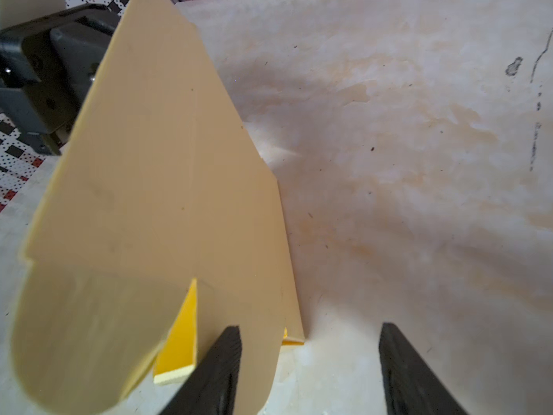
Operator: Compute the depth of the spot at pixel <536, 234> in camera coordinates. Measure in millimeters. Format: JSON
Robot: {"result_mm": 157}
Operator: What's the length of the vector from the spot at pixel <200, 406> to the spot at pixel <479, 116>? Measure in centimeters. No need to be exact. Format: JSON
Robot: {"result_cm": 26}
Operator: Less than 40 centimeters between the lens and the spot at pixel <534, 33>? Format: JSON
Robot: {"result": true}
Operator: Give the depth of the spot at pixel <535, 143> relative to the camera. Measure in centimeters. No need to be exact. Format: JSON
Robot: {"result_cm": 18}
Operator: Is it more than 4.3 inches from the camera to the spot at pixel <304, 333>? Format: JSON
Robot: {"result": true}
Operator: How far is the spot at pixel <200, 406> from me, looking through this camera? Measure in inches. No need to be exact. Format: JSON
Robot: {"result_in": 3}
